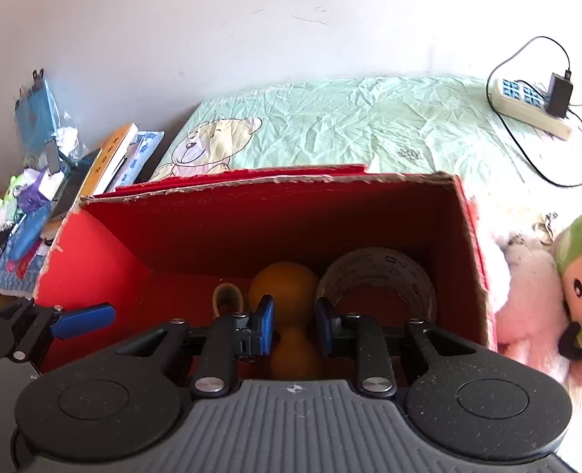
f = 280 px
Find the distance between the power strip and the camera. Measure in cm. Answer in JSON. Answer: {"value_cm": 30.1}
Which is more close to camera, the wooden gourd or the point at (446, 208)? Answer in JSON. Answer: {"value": "point at (446, 208)"}
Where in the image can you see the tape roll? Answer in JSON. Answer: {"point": [379, 274]}
